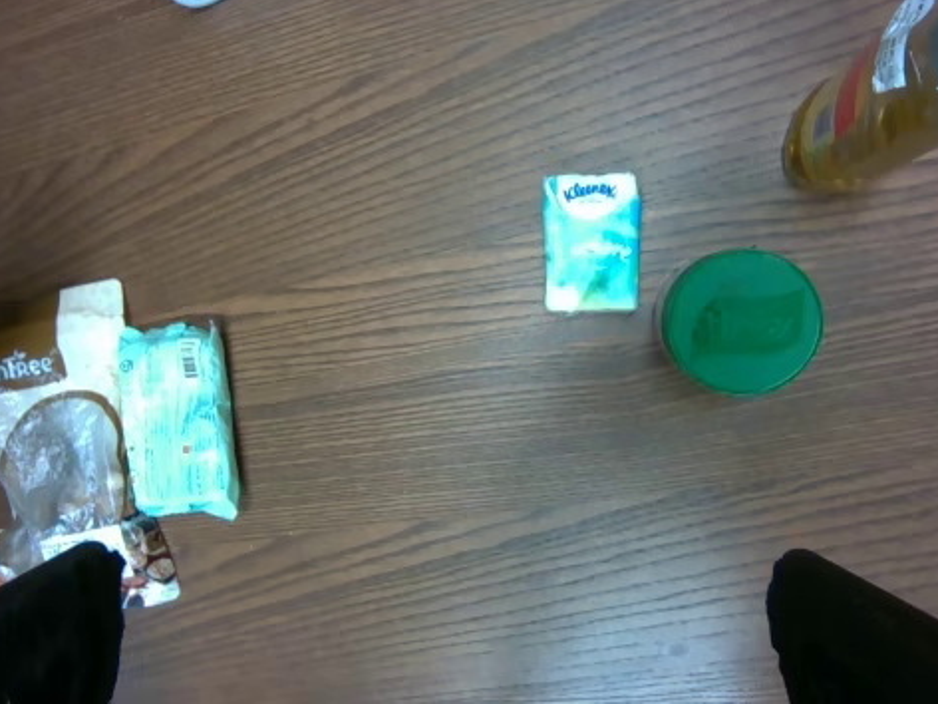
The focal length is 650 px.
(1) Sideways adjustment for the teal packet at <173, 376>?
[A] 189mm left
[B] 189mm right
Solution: A
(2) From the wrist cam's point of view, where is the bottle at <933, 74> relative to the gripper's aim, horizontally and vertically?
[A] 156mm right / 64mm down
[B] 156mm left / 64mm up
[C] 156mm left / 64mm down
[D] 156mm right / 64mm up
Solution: D
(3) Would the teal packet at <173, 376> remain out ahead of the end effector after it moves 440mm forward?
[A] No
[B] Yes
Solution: A
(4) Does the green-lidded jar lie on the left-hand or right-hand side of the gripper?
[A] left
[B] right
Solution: B
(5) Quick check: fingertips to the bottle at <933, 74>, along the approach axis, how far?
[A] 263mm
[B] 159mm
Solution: B
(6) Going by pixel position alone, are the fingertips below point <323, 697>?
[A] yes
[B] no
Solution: B
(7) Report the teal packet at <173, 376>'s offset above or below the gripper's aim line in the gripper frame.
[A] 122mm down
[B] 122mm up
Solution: A
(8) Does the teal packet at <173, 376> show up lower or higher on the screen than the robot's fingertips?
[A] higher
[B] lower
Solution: A
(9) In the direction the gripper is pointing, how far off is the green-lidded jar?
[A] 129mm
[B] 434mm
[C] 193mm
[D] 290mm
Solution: C
